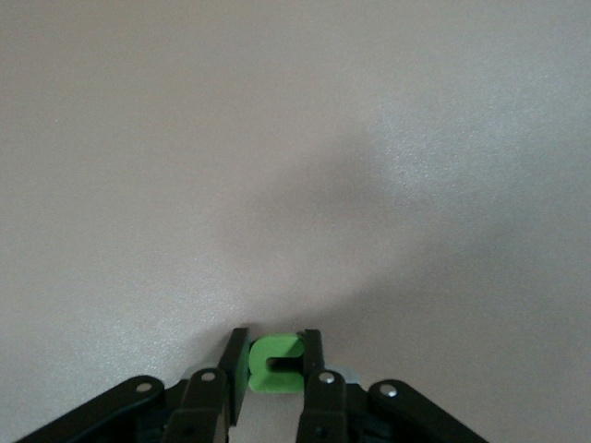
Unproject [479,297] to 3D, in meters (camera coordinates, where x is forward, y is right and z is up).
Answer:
(0.164, 0.084, -0.033)

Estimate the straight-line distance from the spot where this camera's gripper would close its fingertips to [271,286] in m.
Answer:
0.03

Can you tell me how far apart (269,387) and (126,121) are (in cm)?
14.0

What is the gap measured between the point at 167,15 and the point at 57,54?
0.06 m

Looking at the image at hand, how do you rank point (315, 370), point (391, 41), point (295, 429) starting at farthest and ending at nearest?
point (391, 41)
point (295, 429)
point (315, 370)

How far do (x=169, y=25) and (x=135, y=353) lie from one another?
160 millimetres

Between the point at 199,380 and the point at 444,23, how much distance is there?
0.20 metres

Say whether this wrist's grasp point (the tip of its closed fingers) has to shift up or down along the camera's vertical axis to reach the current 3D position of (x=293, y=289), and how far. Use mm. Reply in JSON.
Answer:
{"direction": "up", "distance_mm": 33}

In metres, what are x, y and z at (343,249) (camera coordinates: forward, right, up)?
(0.167, 0.021, -0.011)

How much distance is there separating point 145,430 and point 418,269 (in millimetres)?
124

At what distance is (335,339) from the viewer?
0.530 feet

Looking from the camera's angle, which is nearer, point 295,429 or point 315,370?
point 315,370

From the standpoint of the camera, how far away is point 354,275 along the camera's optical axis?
0.17 meters

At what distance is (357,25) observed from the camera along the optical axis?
0.18m

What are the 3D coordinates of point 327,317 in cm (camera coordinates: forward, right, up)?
(16.3, 1.3, -4.2)

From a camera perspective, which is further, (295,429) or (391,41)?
(391,41)

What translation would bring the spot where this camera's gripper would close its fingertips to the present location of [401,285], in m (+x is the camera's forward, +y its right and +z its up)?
(0.000, 0.058, 0.035)

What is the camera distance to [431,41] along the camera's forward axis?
17.9cm

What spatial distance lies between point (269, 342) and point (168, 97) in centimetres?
12.6

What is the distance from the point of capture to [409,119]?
0.17m

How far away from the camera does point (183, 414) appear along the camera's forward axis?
3.77 inches

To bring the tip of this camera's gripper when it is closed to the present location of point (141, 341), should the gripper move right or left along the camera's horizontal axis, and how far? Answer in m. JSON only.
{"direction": "left", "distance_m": 0.061}

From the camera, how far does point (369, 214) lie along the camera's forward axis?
0.17 m

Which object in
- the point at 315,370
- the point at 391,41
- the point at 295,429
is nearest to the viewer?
the point at 315,370

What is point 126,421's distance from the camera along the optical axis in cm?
10.0

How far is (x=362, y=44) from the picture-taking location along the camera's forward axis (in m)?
0.18
